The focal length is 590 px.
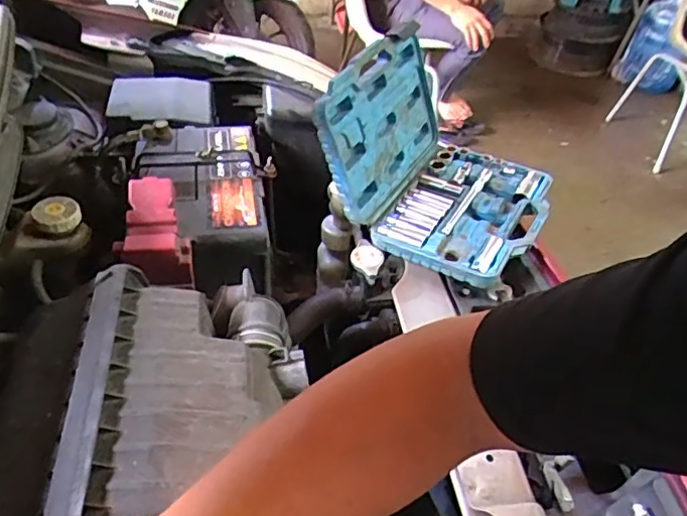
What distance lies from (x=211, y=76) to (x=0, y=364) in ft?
1.878

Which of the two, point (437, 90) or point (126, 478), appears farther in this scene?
point (437, 90)

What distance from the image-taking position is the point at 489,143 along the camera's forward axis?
2.715m

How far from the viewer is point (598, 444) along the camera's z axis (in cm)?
29.5

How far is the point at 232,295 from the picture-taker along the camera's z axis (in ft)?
2.080

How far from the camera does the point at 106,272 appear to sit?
56.2 centimetres

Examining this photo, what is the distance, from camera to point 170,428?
1.520 feet

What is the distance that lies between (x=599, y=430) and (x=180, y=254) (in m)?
0.465

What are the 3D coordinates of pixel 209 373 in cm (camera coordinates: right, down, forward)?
(-11.6, 10.0, 51.0)

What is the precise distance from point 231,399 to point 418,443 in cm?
22.6

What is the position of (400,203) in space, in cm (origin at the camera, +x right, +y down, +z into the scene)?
(7.9, -7.6, 81.4)

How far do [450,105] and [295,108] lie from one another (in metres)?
1.721

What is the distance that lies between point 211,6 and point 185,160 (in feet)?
4.640

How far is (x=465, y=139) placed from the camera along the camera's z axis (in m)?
2.550

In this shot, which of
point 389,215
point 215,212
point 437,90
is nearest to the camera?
point 215,212

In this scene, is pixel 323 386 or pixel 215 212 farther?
pixel 215 212

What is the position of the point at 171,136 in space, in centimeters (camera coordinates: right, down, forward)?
(-23.7, -16.7, 81.1)

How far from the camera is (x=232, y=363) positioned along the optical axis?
0.524 metres

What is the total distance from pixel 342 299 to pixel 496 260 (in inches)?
8.16

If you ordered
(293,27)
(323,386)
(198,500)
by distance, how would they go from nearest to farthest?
(198,500) → (323,386) → (293,27)

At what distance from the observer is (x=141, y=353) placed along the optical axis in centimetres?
50.7

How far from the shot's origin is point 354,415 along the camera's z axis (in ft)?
1.025

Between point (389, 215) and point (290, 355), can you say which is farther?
point (389, 215)
